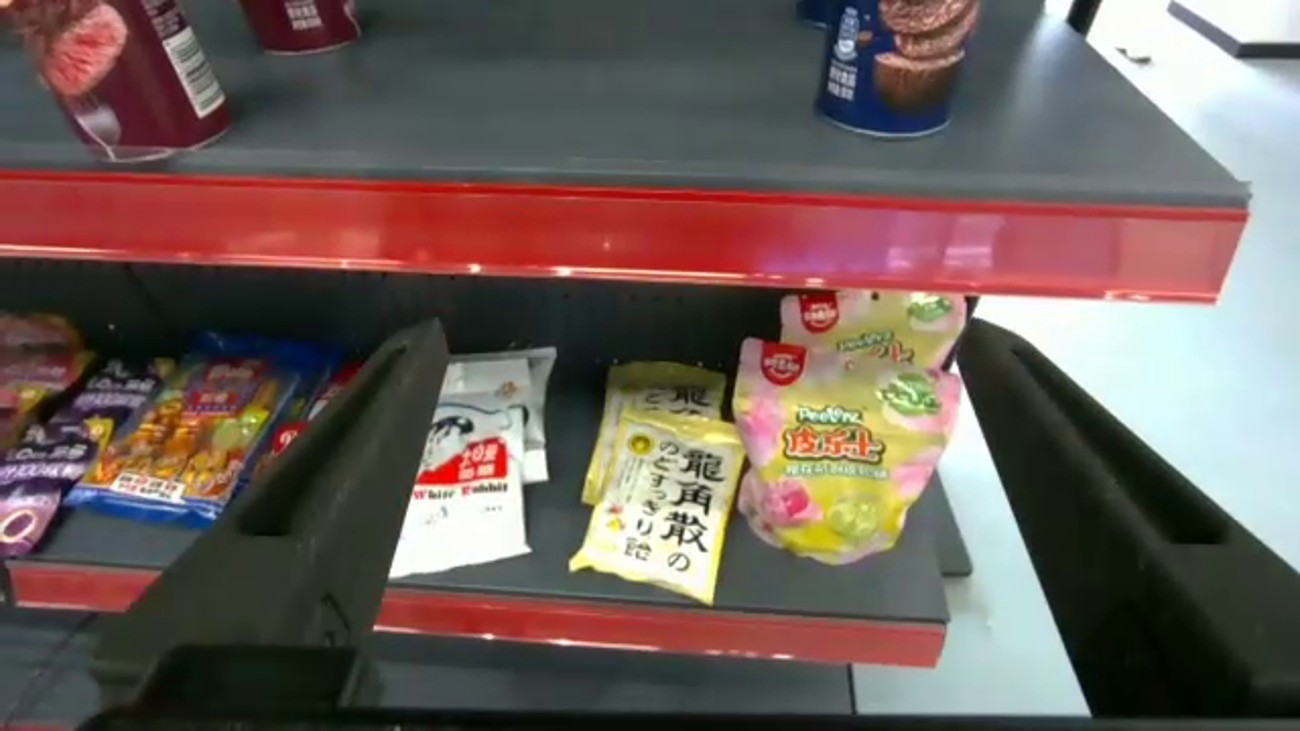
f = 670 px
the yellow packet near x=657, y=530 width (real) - 12 cm.
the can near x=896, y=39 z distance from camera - 28 cm.
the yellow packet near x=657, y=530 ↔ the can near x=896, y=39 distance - 45 cm.
